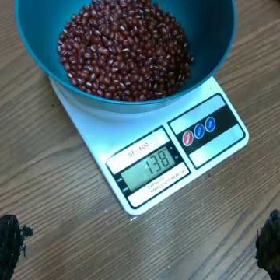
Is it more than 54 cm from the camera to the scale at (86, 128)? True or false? False
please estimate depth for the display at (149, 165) 24.6 cm.
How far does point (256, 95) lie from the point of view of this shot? Looks like 29.4 cm.
